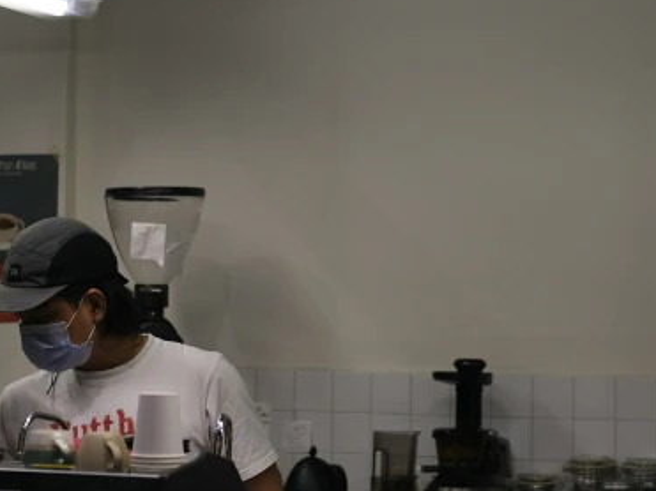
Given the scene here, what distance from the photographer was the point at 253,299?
537cm

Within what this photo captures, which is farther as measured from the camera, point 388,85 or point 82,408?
point 388,85

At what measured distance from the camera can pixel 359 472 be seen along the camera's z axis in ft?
17.0

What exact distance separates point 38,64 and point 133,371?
2283 millimetres

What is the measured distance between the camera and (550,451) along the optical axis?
5009mm

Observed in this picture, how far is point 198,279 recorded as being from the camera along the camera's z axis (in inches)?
214

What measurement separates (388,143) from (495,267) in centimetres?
53

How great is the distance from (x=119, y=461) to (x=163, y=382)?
29.6 inches

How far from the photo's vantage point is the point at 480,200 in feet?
16.8

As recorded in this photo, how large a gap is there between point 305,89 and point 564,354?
1.19m

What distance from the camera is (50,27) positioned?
18.1 ft

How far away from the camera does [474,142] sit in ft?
16.9

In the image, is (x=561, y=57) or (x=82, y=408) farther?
(x=561, y=57)

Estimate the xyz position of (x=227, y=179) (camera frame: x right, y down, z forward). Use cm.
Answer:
(-33, -22, 541)

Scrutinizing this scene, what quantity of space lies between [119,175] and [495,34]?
4.48 ft

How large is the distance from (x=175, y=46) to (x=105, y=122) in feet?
1.19

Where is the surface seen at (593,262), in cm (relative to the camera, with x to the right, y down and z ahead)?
(81, 5, 501)

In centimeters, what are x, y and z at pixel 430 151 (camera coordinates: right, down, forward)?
(32, -30, 518)

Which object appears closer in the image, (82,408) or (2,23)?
(82,408)

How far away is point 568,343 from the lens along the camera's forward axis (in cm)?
503

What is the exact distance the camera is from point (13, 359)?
5.54 m
